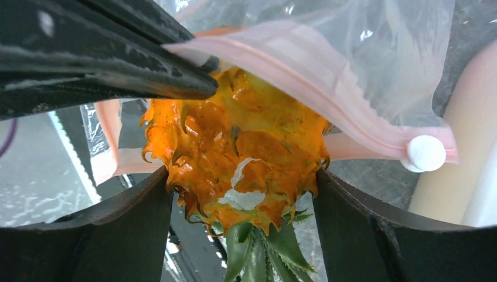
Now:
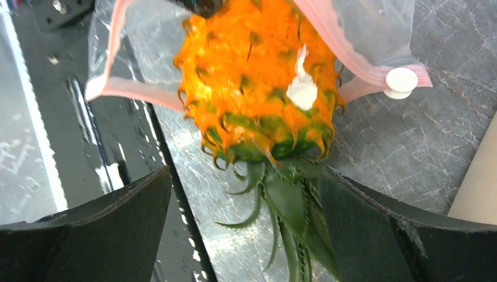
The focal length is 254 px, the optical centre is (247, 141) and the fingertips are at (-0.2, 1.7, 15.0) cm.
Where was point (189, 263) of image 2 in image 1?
[219, 270]
